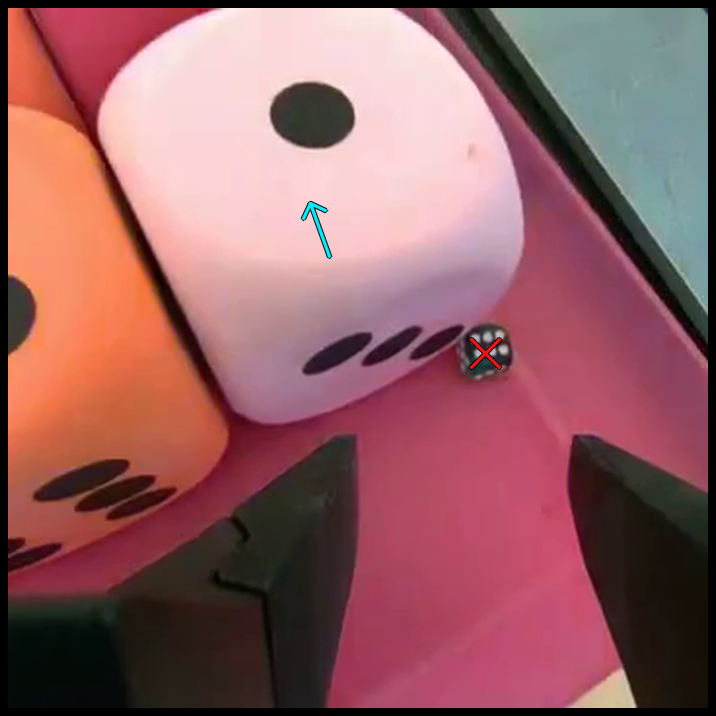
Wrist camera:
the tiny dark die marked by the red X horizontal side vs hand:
right
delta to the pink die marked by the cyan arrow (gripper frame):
left 31mm, then up 40mm, then forward 33mm
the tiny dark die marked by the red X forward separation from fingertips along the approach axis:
89mm
